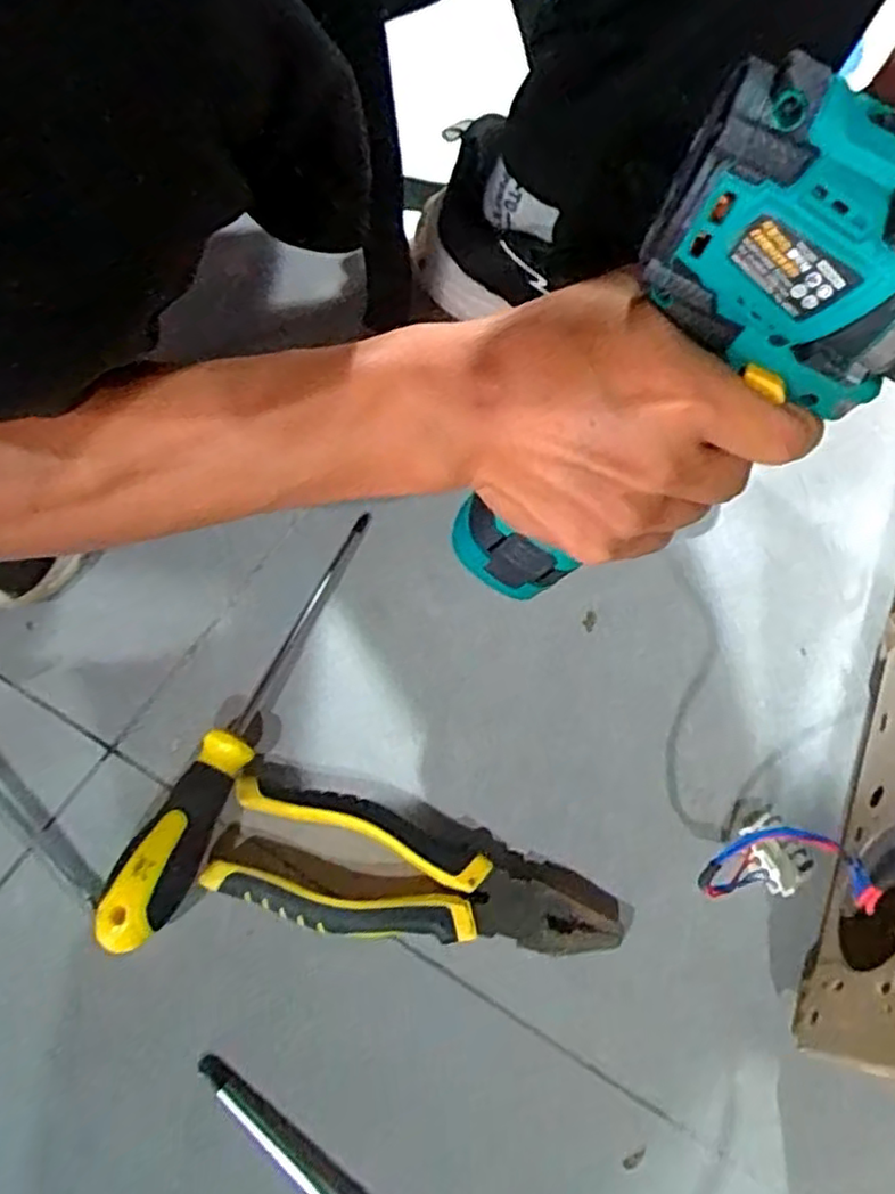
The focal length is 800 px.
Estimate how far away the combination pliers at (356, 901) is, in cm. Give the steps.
Opposite edges: (226, 827), (624, 938)
True size across the view ≈ 19.4 cm
Size in the image = √((624 − 226)² + (938 − 827)²) = 413 px
Distance from the camera = focal length × true size / size in the image = 800 × 19.4 / 413 = 37.6 cm
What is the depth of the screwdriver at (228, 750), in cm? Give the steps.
Opposite edges: (369, 522), (93, 937)
True size across the view ≈ 25.5 cm
Size in the image = √((369 − 93)² + (937 − 522)²) = 498 px
Distance from the camera = focal length × true size / size in the image = 800 × 25.5 / 498 = 41.0 cm
